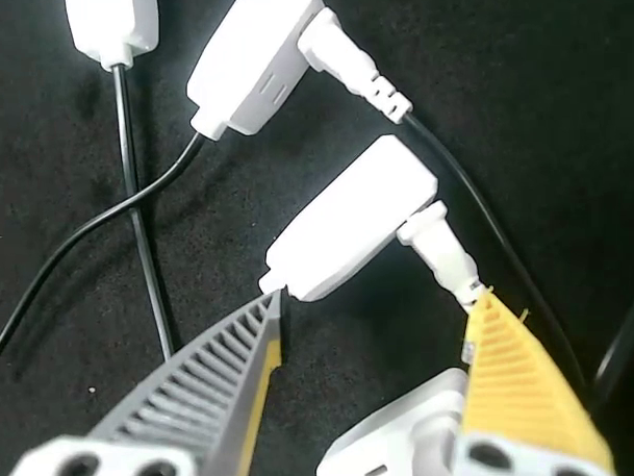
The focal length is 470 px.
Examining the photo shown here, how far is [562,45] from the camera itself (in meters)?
0.14

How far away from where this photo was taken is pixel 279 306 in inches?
4.62

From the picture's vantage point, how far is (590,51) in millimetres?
136

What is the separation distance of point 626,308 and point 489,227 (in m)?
0.04

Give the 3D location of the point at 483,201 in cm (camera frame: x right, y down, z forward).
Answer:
(4.9, -1.1, 14.0)

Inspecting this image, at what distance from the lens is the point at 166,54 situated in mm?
174

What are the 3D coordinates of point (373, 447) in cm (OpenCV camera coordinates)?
(1.5, 5.5, 12.7)

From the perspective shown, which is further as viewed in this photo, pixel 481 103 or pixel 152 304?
pixel 152 304

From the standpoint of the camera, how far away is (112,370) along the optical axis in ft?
0.57

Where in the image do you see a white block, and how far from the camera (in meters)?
[352, 222], 0.125 meters

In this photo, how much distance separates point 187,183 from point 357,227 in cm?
7.4

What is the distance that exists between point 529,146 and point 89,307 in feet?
0.53

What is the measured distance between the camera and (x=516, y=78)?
5.55 inches

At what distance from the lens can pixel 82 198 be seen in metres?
0.18

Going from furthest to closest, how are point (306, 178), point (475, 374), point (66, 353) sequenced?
point (66, 353) → point (306, 178) → point (475, 374)

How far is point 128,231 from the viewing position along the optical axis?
175mm

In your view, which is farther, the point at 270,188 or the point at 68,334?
the point at 68,334

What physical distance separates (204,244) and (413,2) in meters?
0.10
